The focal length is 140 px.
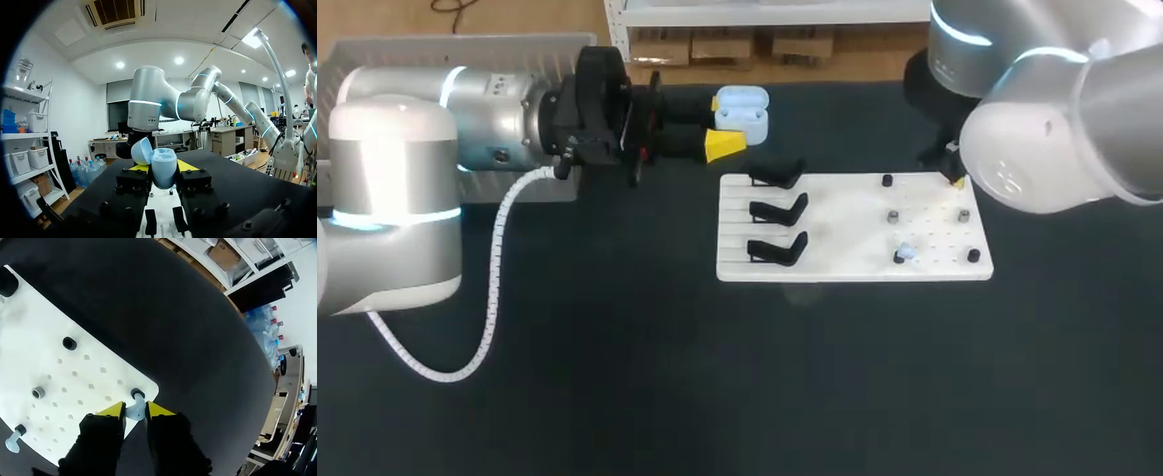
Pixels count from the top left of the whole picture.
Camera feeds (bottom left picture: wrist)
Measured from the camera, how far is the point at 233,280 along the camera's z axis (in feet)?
4.023

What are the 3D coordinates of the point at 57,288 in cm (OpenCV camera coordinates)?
(-11.3, -8.0, 10.8)

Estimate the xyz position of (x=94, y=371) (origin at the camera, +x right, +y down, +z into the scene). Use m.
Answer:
(-0.059, 0.014, 0.116)

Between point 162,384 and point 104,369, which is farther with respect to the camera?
point 162,384

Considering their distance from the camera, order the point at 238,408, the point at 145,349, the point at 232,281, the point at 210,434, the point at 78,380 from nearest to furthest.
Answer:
the point at 78,380, the point at 145,349, the point at 210,434, the point at 238,408, the point at 232,281

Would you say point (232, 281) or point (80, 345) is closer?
point (80, 345)

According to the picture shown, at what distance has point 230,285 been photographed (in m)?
1.163

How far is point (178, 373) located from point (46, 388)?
0.475 feet

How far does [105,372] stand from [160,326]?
0.259ft

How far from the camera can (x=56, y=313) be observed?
102 mm

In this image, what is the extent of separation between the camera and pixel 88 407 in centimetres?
11.1

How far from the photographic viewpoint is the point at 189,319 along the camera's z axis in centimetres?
16.9

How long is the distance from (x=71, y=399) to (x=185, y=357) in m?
0.135

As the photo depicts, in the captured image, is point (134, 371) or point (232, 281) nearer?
point (134, 371)

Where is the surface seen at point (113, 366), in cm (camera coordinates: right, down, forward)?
(-4.2, 0.9, 12.3)

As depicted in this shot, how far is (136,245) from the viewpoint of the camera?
149 mm

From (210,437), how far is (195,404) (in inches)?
3.04

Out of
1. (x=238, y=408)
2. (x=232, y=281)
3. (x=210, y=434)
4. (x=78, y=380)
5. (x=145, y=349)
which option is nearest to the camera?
(x=78, y=380)

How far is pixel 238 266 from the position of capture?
3.893ft

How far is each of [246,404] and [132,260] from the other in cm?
31.4

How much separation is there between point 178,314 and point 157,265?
3.07 inches

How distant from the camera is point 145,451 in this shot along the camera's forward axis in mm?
136

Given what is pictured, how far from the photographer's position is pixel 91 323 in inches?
4.85
